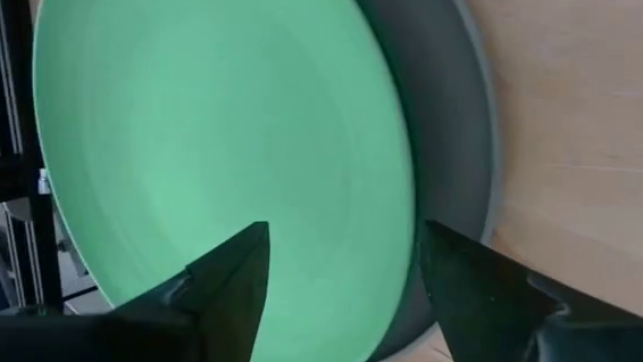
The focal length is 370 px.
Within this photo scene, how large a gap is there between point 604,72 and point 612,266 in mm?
70

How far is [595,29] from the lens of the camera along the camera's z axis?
0.12 m

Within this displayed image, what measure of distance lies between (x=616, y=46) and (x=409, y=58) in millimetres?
66

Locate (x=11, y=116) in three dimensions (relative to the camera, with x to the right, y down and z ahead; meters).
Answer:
(-0.292, -0.060, 0.333)

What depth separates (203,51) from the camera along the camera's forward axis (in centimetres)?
19.2

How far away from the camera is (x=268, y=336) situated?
20.3cm

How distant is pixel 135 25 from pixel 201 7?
0.05 meters

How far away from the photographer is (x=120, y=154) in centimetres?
24.7

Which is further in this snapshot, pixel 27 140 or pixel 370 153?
pixel 27 140

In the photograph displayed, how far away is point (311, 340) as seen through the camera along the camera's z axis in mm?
189

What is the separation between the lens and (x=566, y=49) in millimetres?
127

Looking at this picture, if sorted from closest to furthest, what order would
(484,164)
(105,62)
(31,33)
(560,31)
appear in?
(560,31), (484,164), (105,62), (31,33)

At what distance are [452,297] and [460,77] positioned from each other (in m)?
0.09

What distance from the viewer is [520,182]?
0.15m

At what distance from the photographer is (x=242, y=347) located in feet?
0.25

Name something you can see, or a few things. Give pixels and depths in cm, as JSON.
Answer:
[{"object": "grey plate", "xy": [470, 164], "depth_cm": 15.0}]

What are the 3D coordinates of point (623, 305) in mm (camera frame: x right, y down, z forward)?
(112, 46, 140)

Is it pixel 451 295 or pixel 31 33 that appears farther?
pixel 31 33
